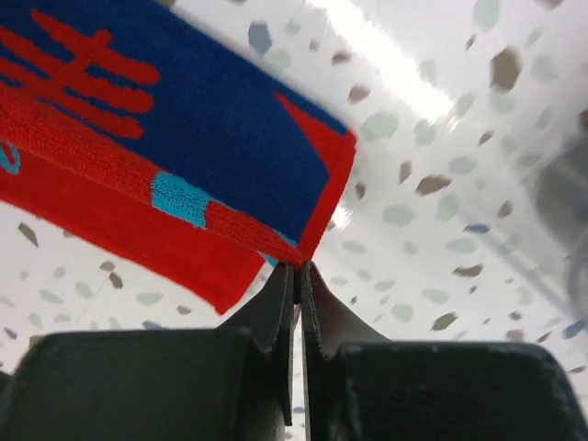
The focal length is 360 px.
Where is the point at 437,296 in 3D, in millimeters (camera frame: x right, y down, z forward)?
(99, 51, 261)

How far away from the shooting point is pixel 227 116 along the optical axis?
0.639 ft

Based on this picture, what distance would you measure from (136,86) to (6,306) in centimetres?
20.2

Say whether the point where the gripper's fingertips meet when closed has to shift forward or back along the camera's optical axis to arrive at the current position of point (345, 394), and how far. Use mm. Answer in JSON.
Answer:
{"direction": "back", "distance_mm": 116}

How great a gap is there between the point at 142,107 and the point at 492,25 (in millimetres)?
184

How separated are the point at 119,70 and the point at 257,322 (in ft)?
0.54

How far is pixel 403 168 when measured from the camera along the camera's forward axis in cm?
21.5

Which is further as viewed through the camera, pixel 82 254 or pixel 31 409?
pixel 82 254

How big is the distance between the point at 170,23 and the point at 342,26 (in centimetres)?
8.5

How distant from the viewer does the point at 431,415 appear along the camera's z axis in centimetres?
2.9

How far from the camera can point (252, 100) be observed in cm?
19.3

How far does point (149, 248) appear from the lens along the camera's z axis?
0.763 feet

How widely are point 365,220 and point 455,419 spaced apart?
0.20 metres

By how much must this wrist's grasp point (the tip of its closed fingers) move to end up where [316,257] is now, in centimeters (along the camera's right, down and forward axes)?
(1.2, 0.3, 9.5)

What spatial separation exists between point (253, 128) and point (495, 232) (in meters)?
0.17

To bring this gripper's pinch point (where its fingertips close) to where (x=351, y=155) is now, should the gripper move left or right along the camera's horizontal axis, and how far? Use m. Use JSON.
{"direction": "right", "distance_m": 0.030}

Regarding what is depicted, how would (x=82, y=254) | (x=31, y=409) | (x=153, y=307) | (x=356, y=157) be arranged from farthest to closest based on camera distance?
(x=153, y=307), (x=82, y=254), (x=356, y=157), (x=31, y=409)

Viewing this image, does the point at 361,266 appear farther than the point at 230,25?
Yes

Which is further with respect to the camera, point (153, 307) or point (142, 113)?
point (153, 307)

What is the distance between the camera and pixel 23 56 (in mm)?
177

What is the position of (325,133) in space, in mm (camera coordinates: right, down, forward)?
(14, -52, 202)

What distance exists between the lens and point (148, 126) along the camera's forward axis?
0.633 ft

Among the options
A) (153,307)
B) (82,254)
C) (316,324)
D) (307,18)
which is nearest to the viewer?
(316,324)

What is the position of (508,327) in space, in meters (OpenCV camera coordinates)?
(0.160, 0.078, 0.276)

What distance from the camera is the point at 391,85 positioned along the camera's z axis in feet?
0.63

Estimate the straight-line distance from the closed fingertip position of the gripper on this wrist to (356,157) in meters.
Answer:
0.09

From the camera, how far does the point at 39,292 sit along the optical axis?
0.26 meters
